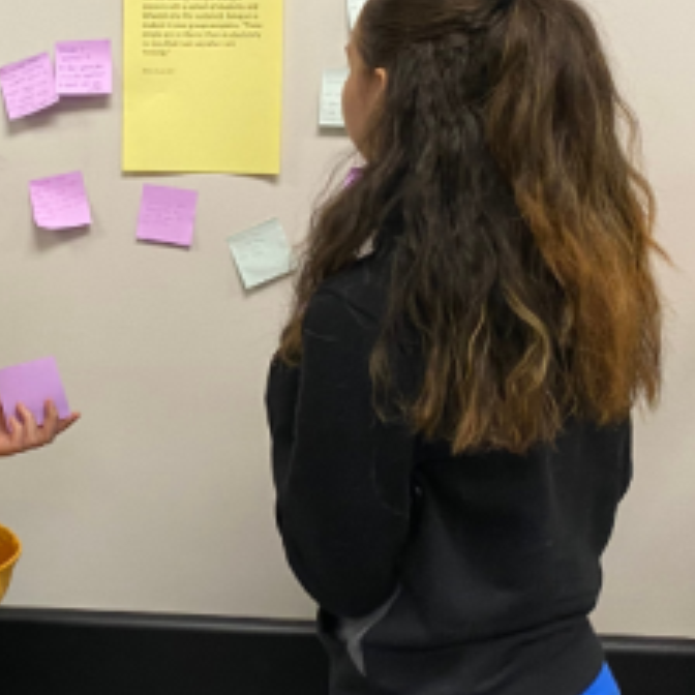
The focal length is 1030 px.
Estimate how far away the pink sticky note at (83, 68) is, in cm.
135.4
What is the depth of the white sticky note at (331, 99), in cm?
133.1
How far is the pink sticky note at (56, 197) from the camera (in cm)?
138.9
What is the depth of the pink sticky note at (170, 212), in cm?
137.6
